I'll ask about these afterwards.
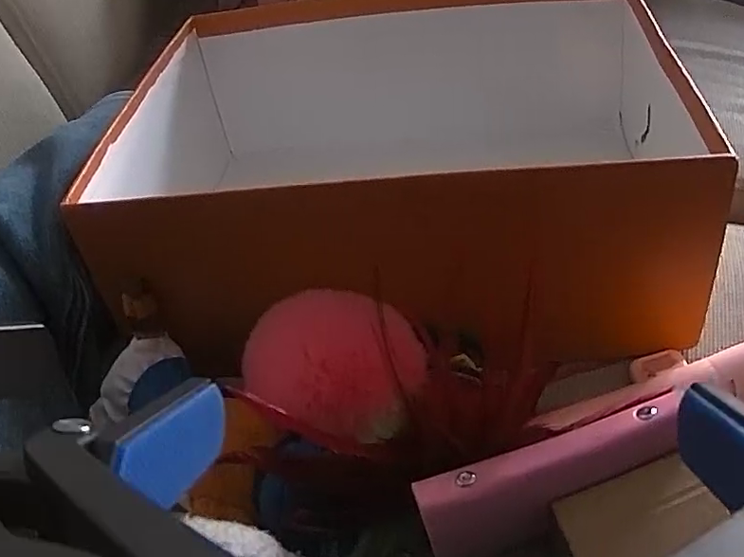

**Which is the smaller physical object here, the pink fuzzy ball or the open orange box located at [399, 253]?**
The pink fuzzy ball.

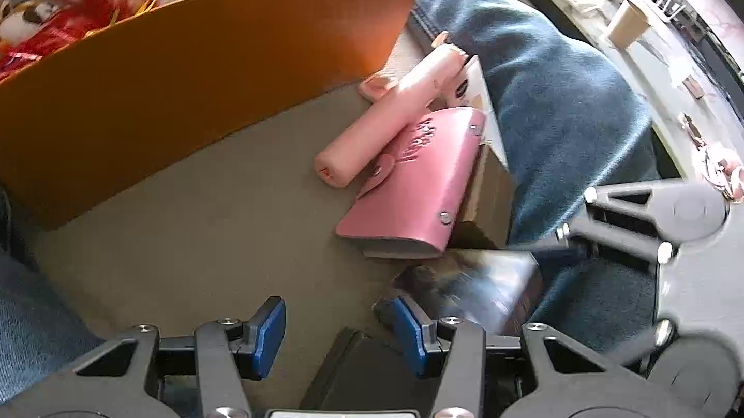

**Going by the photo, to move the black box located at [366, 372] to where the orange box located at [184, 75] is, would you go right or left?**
Left.

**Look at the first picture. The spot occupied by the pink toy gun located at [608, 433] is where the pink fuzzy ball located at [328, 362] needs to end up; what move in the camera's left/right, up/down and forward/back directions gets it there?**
11.6 cm to the right / 2.0 cm down / 4.3 cm back.

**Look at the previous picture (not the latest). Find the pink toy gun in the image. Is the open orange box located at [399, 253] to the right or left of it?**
Left.

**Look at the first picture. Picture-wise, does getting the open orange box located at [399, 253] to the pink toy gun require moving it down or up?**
Down.

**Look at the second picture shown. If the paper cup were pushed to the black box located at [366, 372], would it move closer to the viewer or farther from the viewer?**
Closer.

